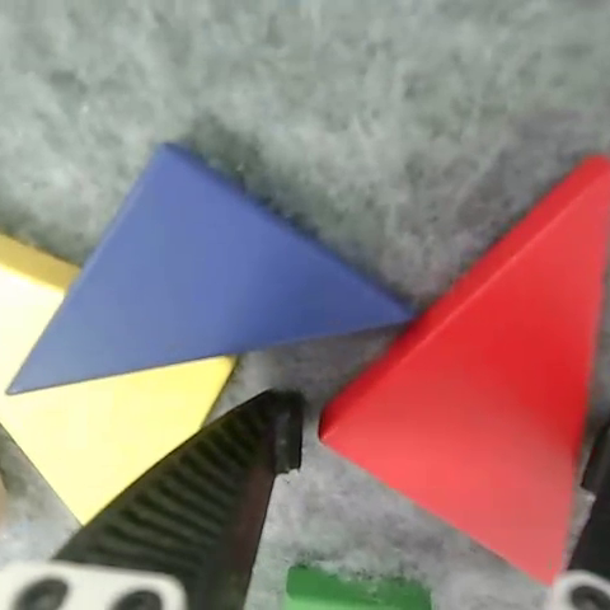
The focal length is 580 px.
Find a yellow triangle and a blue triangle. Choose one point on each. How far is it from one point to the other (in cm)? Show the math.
Yellow triangle: at (92, 435), depth ≈ 12.1 cm
Blue triangle: at (196, 273), depth ≈ 9.7 cm
Difference in the image plane ≈ 4.2 cm
Depth difference = 12.1 − 9.7 = 2.4 cm
Total distance = √(difference in the image plane² + depth difference²) = √(4.2² + 2.4²) = 4.8 cm
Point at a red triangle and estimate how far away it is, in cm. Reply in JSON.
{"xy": [468, 416], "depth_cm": 11.3}
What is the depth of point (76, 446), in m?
0.12
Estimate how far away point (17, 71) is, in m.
0.09
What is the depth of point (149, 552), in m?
0.08
